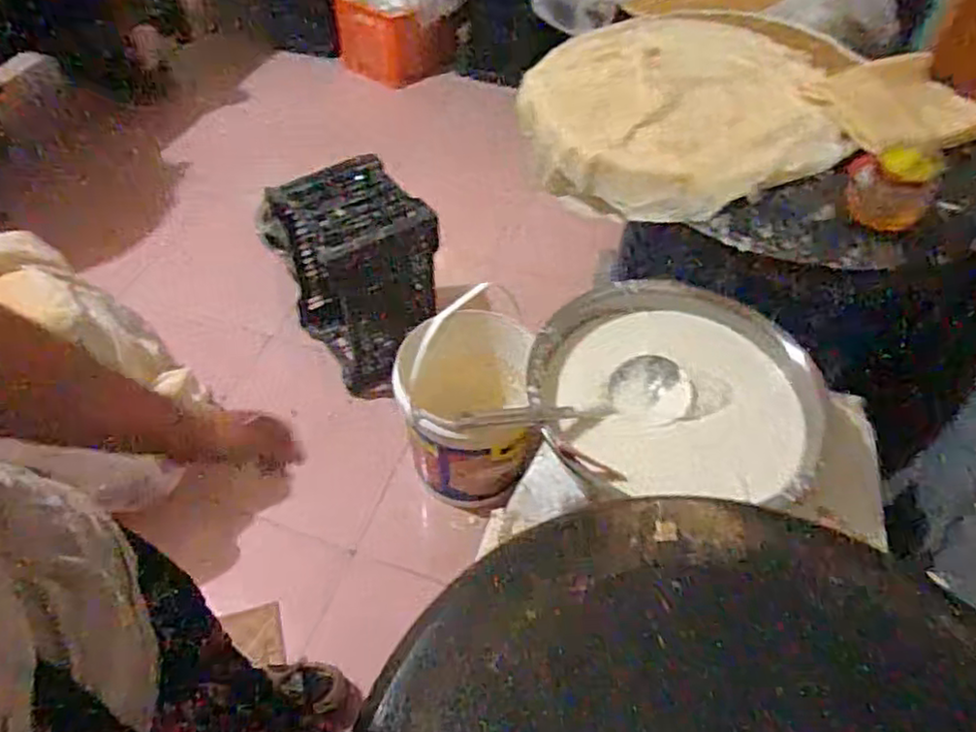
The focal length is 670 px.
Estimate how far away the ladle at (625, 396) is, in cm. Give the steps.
Opposite edges: (415, 412), (693, 401)
True size ≈ 38.0 cm
Size in the image = sqrt((693 - 415)^2 + (412 - 401)^2) = 278 px
Distance from the camera = focal length * true size / size in the image = 670 * 38.0 / 278 = 91.6 cm
